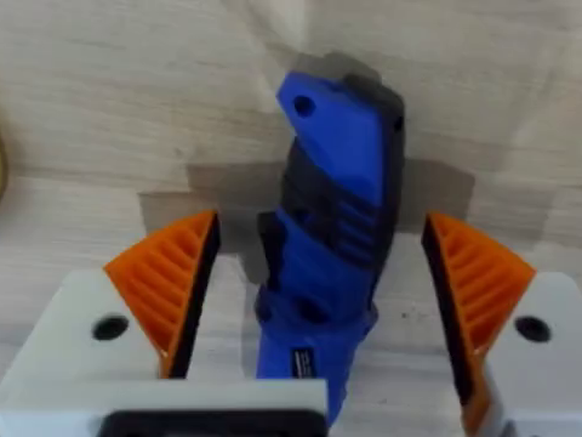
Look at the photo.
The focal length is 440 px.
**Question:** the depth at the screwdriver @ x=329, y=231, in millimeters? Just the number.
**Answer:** 172

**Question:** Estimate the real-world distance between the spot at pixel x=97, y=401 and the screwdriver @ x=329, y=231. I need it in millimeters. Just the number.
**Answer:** 94

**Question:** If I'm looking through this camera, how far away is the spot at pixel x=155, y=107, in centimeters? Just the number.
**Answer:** 18.5

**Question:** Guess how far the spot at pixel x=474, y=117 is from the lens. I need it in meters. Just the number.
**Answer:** 0.187

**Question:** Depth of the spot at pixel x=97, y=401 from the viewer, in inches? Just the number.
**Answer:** 4.9

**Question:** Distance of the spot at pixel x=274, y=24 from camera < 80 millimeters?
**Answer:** No.

